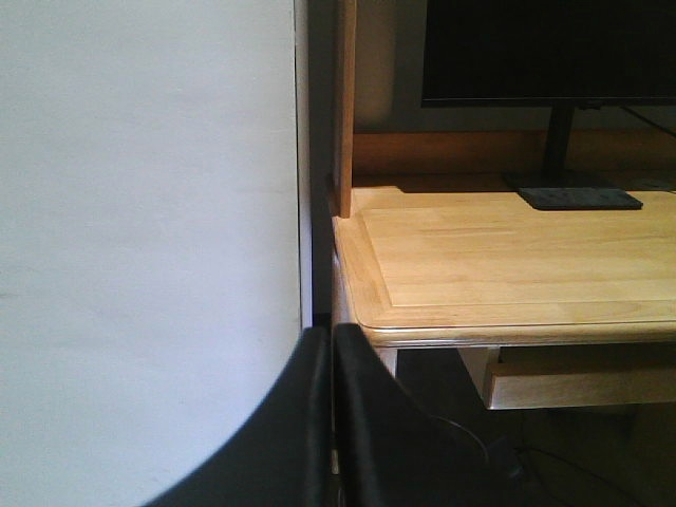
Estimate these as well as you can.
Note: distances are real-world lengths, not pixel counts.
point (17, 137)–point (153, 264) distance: 25 centimetres
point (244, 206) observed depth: 77 centimetres
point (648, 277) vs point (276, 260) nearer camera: point (648, 277)
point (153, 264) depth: 80 centimetres
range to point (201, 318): 85 centimetres
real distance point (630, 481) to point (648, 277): 90 centimetres
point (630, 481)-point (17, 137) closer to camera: point (17, 137)
